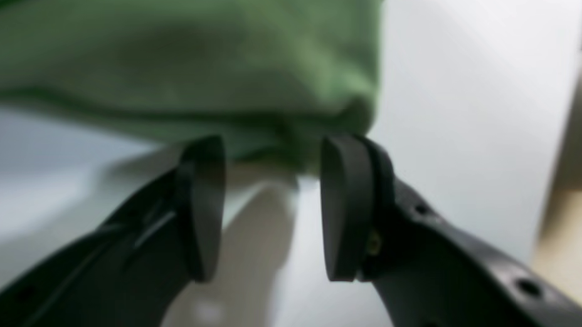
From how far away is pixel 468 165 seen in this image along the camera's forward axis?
0.545ft

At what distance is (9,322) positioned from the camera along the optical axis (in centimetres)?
4.8

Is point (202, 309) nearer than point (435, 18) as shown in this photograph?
Yes

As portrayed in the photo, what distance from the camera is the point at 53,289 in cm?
5.4

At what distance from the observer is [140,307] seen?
7.4cm

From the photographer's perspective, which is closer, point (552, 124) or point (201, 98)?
point (201, 98)

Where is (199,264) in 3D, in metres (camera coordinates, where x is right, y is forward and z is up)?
(-0.024, 0.087, -0.026)

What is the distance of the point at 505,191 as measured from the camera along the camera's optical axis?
0.18 meters

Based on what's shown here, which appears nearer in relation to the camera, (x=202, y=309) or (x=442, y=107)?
(x=202, y=309)

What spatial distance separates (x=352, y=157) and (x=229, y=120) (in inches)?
1.70

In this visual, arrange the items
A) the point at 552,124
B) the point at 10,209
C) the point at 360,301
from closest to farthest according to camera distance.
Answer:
the point at 10,209 → the point at 360,301 → the point at 552,124

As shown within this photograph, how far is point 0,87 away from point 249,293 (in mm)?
92

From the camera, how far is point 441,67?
168 mm

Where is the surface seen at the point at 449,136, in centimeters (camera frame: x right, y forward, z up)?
(7.5, 16.3, 1.3)

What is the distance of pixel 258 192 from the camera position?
4.60 inches

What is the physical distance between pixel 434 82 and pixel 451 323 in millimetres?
126

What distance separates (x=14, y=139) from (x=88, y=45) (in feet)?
0.10

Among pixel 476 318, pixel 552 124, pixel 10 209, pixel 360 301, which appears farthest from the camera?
pixel 552 124

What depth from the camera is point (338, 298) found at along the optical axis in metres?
0.12

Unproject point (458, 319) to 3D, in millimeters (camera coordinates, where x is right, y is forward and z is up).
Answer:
(32, 64, -30)

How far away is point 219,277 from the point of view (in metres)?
0.11

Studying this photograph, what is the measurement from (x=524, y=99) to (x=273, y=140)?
162 millimetres

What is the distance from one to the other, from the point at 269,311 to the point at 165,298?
4.1cm
